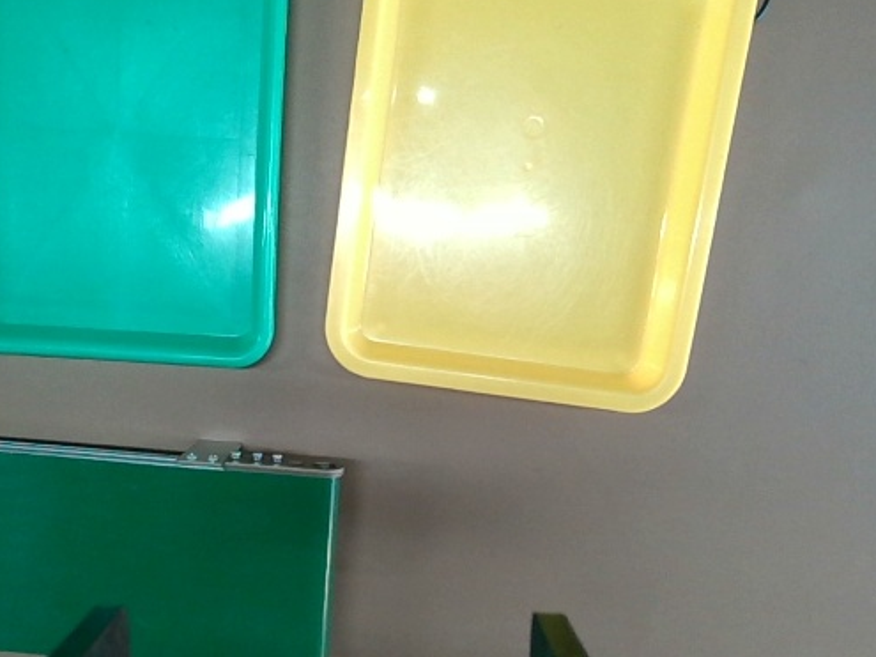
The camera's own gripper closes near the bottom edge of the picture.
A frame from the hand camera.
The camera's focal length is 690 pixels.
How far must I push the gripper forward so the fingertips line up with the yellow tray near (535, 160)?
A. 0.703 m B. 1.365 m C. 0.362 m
C
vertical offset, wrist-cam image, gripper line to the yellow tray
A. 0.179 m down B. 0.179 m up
B
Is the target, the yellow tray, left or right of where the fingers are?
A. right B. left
A
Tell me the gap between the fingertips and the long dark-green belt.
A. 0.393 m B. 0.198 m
A
